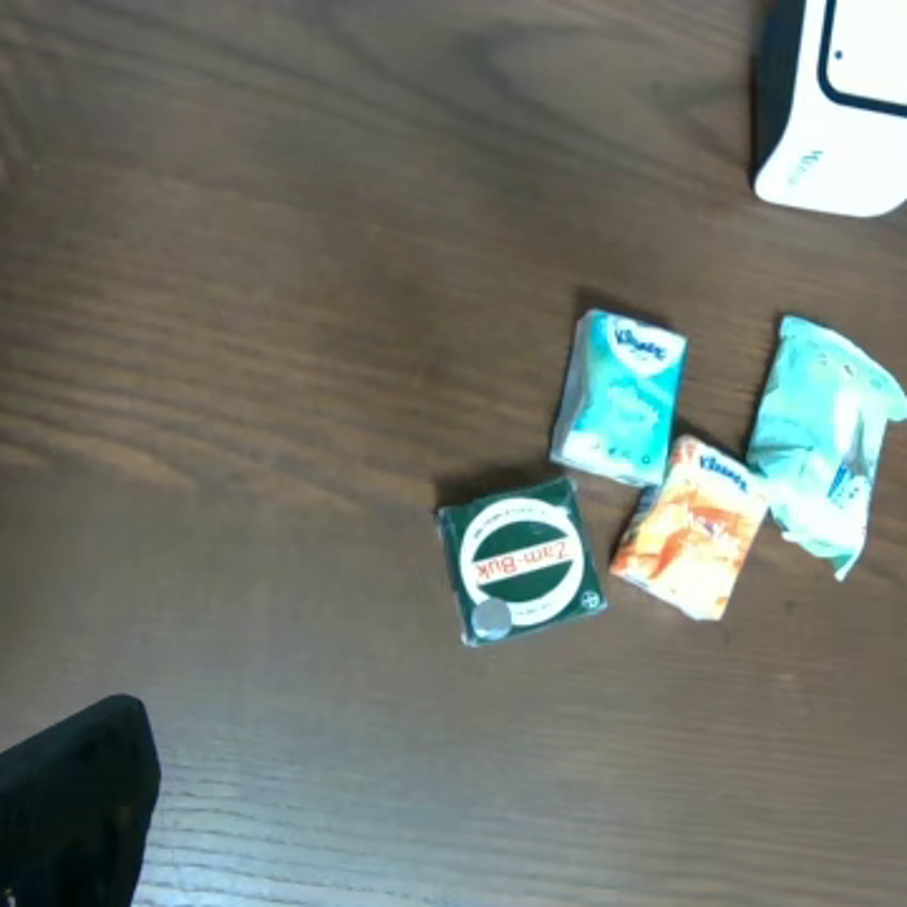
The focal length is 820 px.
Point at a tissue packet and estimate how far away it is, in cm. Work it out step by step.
Location: (830, 401)
Edges: (758, 425), (875, 469)
Size in the image = sqrt((875 - 758)^2 + (469 - 425)^2) = 125 px
Actual size ≈ 6.0 cm
Distance = focal length * actual size / size in the image = 820 * 6.0 / 125 = 39.4 cm
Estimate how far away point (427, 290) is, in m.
0.402
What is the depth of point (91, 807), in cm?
8.7
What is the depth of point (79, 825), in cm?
8.5
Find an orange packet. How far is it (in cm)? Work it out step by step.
Location: (696, 520)
Edges: (660, 599), (730, 459)
Size in the image = sqrt((730 - 660)^2 + (599 - 459)^2) = 157 px
Actual size ≈ 7.4 cm
Distance = focal length * actual size / size in the image = 820 * 7.4 / 157 = 38.6 cm
